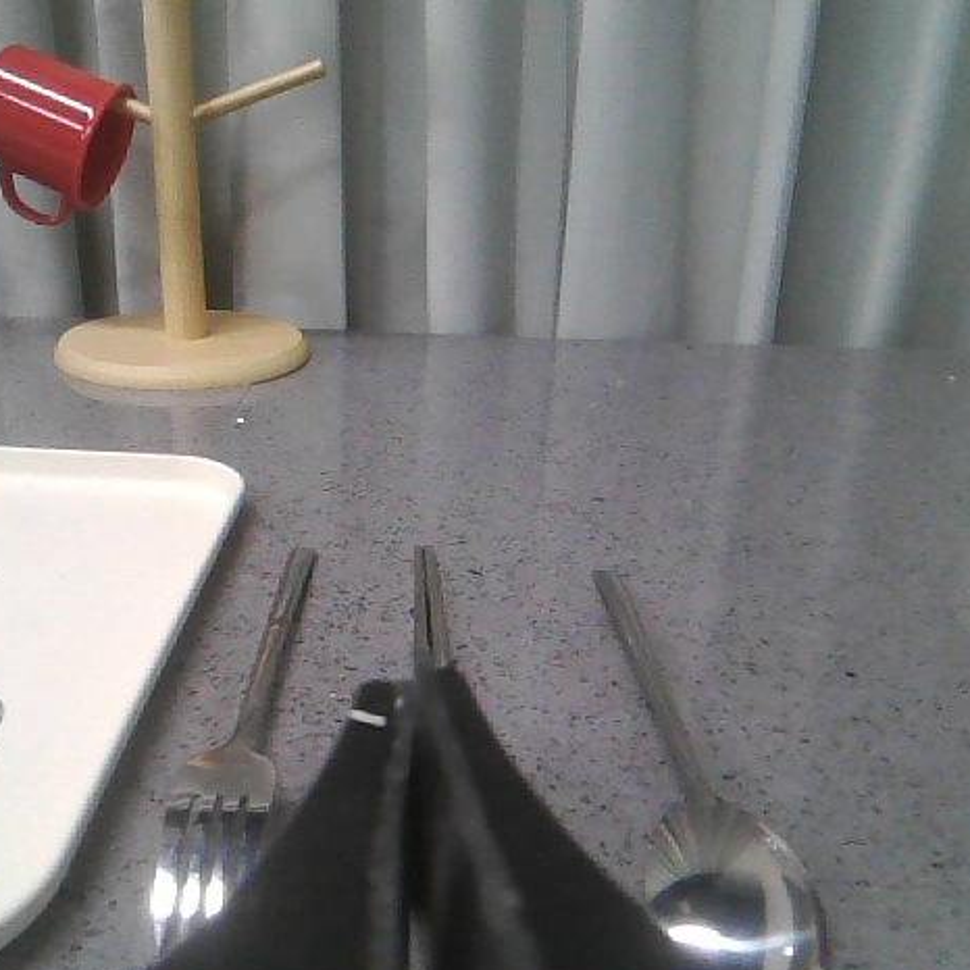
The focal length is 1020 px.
Euclidean distance, fingertips → the chopsticks at (429, 604)?
A. 10.6 cm B. 49.4 cm C. 22.8 cm D. 106.9 cm
C.

Euclidean distance, fingertips → the fork at (238, 760)?
A. 16.3 cm B. 27.0 cm C. 44.8 cm D. 9.8 cm
A.

Euclidean distance, fingertips → the spoon at (706, 802)?
A. 16.7 cm B. 23.8 cm
A.

